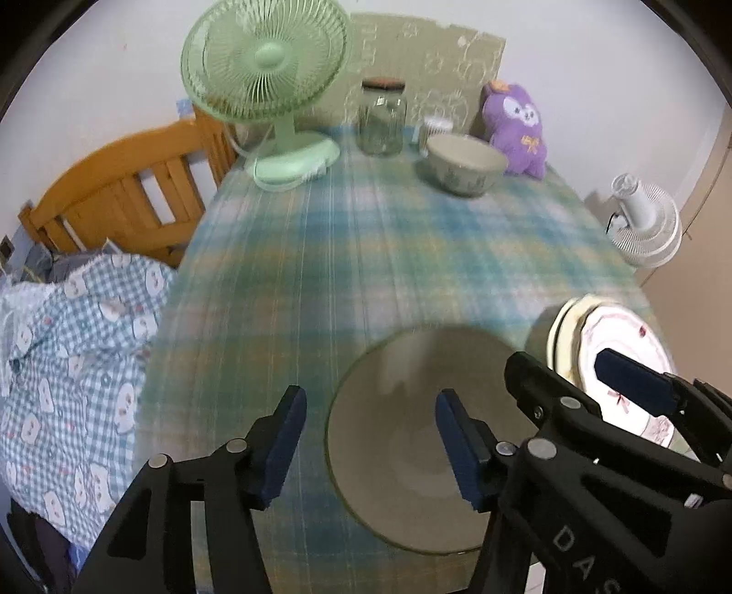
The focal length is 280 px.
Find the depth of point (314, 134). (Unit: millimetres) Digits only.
454
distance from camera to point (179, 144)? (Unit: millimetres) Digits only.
421
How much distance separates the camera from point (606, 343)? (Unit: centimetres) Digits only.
21.8
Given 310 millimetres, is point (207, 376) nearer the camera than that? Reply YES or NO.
YES
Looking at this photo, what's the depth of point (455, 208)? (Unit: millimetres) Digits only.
364
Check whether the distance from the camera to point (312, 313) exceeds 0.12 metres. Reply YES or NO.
YES
